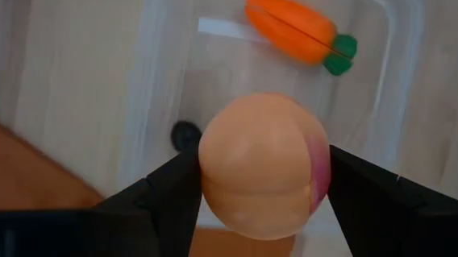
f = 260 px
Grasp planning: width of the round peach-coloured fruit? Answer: 43 mm.
